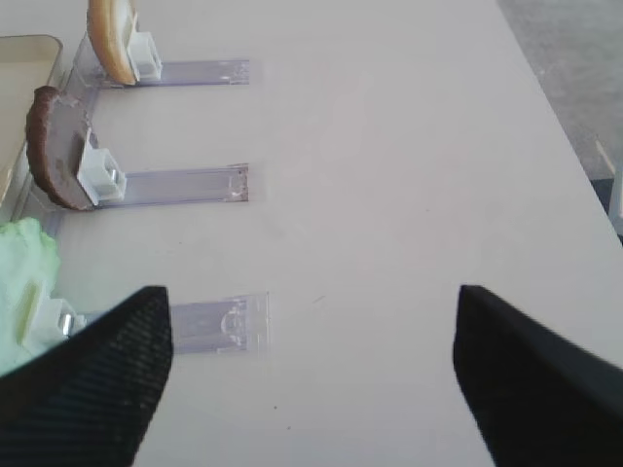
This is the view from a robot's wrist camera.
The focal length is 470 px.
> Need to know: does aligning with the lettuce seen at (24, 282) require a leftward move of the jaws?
Yes.
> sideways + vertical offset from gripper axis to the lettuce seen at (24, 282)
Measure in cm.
left by 17.1 / down by 7.2
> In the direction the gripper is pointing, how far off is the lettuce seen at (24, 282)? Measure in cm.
14.8
